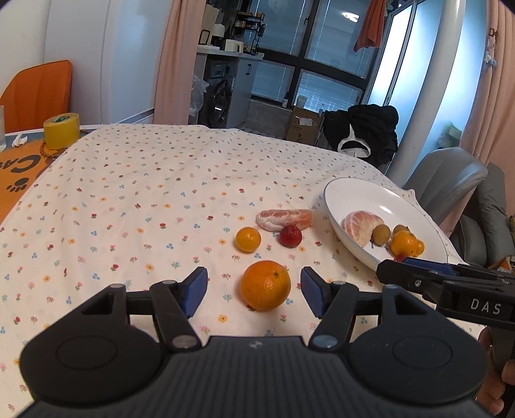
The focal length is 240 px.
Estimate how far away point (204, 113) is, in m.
1.581
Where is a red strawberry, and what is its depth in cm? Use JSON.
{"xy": [290, 236], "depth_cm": 25.5}
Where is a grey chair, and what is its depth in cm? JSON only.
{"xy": [451, 179], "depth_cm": 82.5}
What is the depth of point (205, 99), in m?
1.500
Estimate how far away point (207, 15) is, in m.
1.155
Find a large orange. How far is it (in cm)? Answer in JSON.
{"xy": [265, 285], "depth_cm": 17.6}
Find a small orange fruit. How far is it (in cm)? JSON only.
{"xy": [248, 239], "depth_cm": 23.3}
